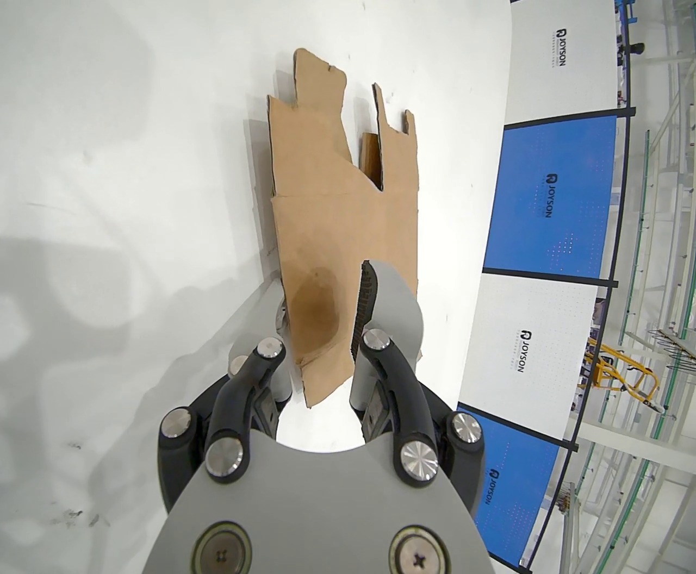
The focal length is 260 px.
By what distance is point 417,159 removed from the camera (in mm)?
230

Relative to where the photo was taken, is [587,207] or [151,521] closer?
[151,521]

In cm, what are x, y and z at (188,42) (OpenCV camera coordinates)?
(-5.3, -8.9, 9.1)

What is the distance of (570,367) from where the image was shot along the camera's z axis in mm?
2154

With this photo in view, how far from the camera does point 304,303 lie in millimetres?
134

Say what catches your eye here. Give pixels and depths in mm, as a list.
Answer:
- carton (339, 217): 147 mm

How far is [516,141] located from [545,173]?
0.44m

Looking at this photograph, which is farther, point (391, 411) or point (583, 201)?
point (583, 201)

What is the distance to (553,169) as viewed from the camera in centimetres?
221.9

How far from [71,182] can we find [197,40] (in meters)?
0.07

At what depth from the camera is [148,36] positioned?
0.08 metres

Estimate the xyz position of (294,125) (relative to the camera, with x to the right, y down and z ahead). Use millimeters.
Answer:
(-17, -70, 116)

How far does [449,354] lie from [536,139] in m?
2.98

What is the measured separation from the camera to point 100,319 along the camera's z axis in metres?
0.09

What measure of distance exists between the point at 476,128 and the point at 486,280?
2701 mm

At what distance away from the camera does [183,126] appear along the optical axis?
0.312ft

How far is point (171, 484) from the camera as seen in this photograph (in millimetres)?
59

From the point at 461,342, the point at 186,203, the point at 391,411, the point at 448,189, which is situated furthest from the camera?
the point at 461,342
